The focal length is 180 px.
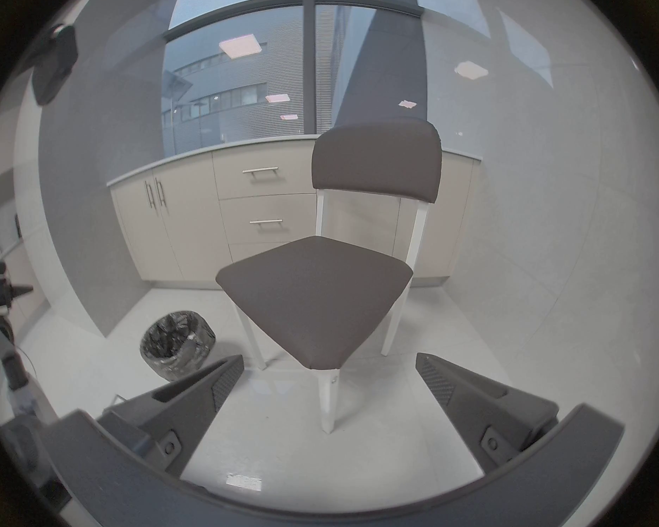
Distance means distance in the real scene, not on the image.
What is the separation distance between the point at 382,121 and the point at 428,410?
2.906 feet

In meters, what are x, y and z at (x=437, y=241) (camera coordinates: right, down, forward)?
(0.568, -0.119, 0.875)

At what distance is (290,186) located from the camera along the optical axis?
28.57 inches

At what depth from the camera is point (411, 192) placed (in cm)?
39.7

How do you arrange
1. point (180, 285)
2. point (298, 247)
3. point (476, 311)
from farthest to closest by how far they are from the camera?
point (180, 285)
point (476, 311)
point (298, 247)

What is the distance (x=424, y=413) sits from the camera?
460 mm

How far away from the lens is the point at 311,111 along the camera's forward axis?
0.911m

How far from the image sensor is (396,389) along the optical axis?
1.811 feet

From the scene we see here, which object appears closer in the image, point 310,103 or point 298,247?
point 298,247

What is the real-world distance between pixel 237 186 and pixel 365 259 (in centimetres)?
63.6

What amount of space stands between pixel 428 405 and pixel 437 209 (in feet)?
2.726

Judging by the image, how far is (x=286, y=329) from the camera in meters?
0.258

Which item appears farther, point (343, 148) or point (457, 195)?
point (457, 195)

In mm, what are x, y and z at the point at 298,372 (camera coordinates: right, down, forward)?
(-117, 411, 620)

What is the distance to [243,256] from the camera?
34.75 inches

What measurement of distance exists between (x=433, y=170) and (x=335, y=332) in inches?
15.43

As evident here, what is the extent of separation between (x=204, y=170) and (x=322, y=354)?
2.897 ft

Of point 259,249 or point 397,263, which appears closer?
point 397,263

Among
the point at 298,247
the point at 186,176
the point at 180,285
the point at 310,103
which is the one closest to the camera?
the point at 298,247

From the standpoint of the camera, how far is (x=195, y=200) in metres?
0.722

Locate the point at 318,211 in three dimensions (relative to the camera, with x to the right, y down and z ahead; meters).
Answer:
(-0.039, -0.185, 0.634)

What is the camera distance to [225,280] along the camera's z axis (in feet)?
1.231

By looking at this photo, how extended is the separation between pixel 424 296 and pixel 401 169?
2.775 ft
